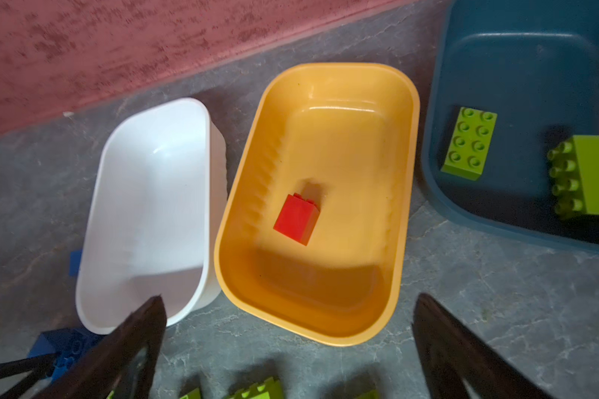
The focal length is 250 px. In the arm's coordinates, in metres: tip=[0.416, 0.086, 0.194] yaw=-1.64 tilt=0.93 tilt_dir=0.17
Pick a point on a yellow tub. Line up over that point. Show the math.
Yellow tub: pixel (330, 145)
Where the gripper would land: (338, 298)
Gap right in the image ≈ 0.007 m (measured parallel to the ground, though from here the point appears left of the landing spot)
Gap up in the image ≈ 0.159 m
Image right, in the arm's axes = (cos(yaw), sin(yaw)) = (cos(-1.64), sin(-1.64)) = (-0.069, -0.998)
Image up, in the arm's axes = (-sin(yaw), cos(yaw)) = (0.998, -0.069)
Move = gap right × image right + gap up × image up = 0.007 × (-0.069, -0.998) + 0.159 × (0.998, -0.069) = (0.158, -0.018) m
New position = tip + move = (0.416, 0.086) + (0.158, -0.018) = (0.574, 0.068) m
Distance to move = √(0.158² + (-0.018)²) = 0.159 m
Lined up already (within 0.02 m)? 0.159 ≥ 0.02, so no
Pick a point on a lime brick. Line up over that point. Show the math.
Lime brick: pixel (465, 159)
Where the gripper would land: (338, 298)
Gap right in the image ≈ 0.135 m
Gap up in the image ≈ 0.113 m
Image right, in the arm's axes = (cos(yaw), sin(yaw)) = (cos(-1.64), sin(-1.64)) = (-0.069, -0.998)
Image up, in the arm's axes = (-sin(yaw), cos(yaw)) = (0.998, -0.069)
Move = gap right × image right + gap up × image up = 0.135 × (-0.069, -0.998) + 0.113 × (0.998, -0.069) = (0.103, -0.143) m
New position = tip + move = (0.416, 0.086) + (0.103, -0.143) = (0.519, -0.057) m
Distance to move = √(0.103² + (-0.143)²) = 0.176 m
Lined up already (within 0.02 m)? 0.176 ≥ 0.02, so no
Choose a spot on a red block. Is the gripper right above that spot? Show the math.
Red block: pixel (298, 217)
Where the gripper would land: (338, 298)
Gap right in the image ≈ -0.030 m
Gap up in the image ≈ 0.071 m
Image right, in the arm's axes = (cos(yaw), sin(yaw)) = (cos(-1.64), sin(-1.64)) = (-0.069, -0.998)
Image up, in the arm's axes = (-sin(yaw), cos(yaw)) = (0.998, -0.069)
Move = gap right × image right + gap up × image up = -0.030 × (-0.069, -0.998) + 0.071 × (0.998, -0.069) = (0.073, 0.025) m
New position = tip + move = (0.416, 0.086) + (0.073, 0.025) = (0.489, 0.111) m
Distance to move = √(0.073² + 0.025²) = 0.077 m
Lined up (within 0.02 m)? 0.077 ≥ 0.02, so no
